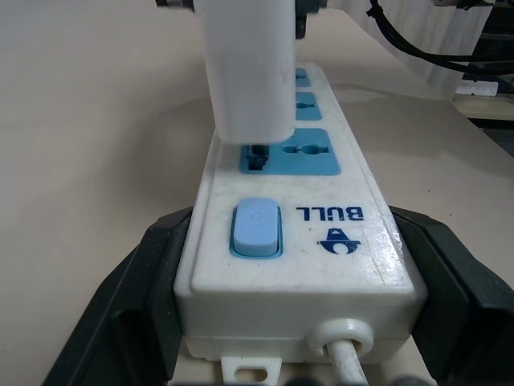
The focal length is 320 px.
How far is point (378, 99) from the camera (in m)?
0.248
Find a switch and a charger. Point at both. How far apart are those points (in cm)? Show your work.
Switch: at (257, 227), depth ≈ 7.9 cm
Charger: at (245, 72), depth ≈ 6.7 cm
Offset in the image plane ≈ 3.4 cm
Depth offset = 7.9 − 6.7 = 1.2 cm
Distance = √(offset in the image plane² + depth offset²) = √(3.4² + 1.2²) = 3.6 cm
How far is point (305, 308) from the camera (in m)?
0.071
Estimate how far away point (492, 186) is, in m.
0.167
